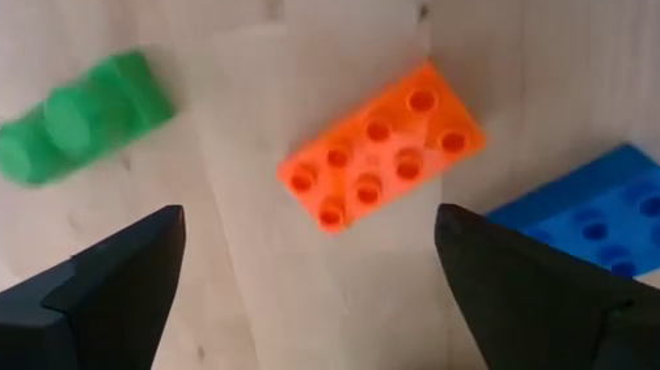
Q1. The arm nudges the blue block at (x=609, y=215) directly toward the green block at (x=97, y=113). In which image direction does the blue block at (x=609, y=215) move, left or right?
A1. left

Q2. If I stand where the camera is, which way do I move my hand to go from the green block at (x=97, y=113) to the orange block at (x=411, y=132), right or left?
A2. right

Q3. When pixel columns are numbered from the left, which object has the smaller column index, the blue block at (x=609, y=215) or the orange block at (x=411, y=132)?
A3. the orange block

